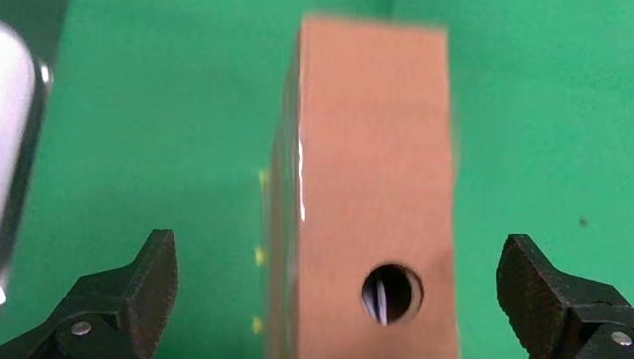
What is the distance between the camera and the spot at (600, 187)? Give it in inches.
17 inches.

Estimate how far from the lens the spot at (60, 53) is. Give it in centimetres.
42 centimetres.

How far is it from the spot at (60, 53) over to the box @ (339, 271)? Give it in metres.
0.36 metres.

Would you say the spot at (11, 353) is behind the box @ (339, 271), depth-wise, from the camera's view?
No.

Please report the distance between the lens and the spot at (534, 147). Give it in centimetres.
44 centimetres.

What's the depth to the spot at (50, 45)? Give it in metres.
0.42 metres.

